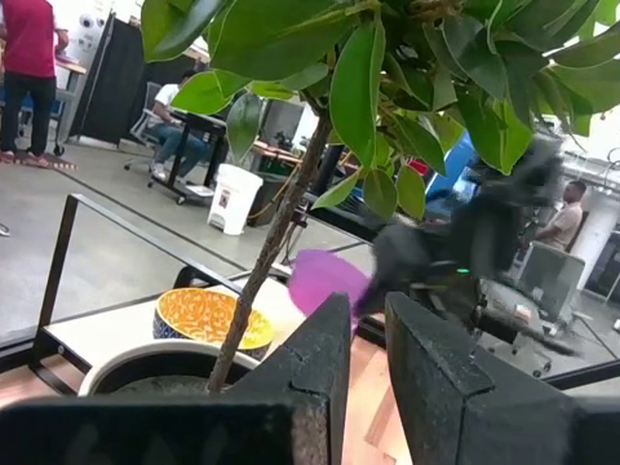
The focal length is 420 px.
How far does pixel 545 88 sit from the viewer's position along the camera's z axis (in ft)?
0.507

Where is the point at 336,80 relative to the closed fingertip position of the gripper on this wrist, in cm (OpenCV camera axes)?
(-0.7, -6.9, 2.5)

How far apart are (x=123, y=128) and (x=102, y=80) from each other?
0.593m

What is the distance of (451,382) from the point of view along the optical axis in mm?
62

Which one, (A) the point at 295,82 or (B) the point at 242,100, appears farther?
(B) the point at 242,100

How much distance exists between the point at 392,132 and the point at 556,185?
248 mm

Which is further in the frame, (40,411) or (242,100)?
(242,100)

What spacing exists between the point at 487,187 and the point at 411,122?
0.193 m

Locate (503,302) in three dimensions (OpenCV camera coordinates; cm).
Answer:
(58.0, 21.1, 122.3)

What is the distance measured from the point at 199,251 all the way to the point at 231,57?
369.8 centimetres

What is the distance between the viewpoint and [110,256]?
309.1cm

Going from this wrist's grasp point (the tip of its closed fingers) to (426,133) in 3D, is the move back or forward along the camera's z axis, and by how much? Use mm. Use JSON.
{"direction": "forward", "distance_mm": 74}

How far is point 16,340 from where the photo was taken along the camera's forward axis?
419mm

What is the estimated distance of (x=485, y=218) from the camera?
13.34 inches

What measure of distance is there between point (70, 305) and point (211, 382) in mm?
2441

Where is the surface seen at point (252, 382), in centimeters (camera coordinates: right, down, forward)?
(-0.8, 2.2, 6.1)

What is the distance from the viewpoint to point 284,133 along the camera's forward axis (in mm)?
5663

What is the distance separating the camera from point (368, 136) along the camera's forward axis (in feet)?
0.453

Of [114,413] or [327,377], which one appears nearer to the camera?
[114,413]

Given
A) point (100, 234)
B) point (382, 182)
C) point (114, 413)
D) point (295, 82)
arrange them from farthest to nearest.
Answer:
1. point (100, 234)
2. point (382, 182)
3. point (295, 82)
4. point (114, 413)

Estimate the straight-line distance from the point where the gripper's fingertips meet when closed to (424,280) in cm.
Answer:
28.9

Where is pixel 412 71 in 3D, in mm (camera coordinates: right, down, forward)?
(37, -57, 147)

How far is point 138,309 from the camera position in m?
0.511

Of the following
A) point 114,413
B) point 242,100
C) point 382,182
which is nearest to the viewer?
point 114,413

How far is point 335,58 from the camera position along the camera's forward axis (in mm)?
167

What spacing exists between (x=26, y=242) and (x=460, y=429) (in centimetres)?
335.6

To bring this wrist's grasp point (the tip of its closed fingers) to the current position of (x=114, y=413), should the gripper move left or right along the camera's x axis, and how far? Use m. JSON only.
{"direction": "left", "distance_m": 0.032}
